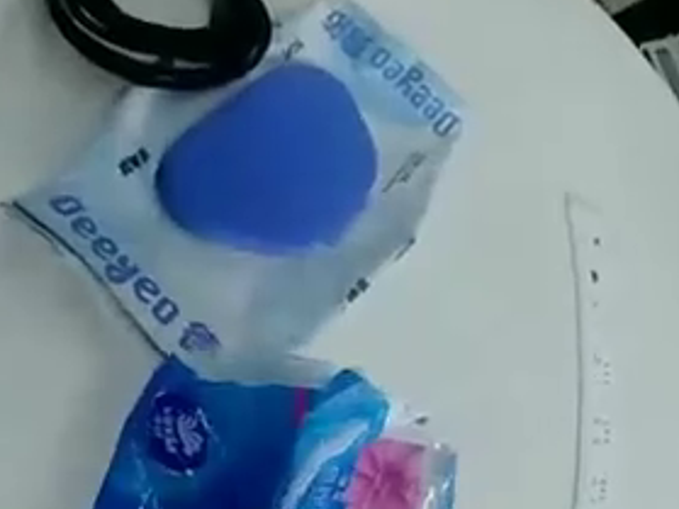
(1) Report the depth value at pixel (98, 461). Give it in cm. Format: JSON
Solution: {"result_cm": 14.5}
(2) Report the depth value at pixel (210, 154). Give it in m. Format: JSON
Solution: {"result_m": 0.193}
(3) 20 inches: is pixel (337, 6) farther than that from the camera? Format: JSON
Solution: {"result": false}
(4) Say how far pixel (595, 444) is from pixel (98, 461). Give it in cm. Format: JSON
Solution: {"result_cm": 31.2}
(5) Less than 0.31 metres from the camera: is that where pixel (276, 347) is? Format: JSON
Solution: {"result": true}
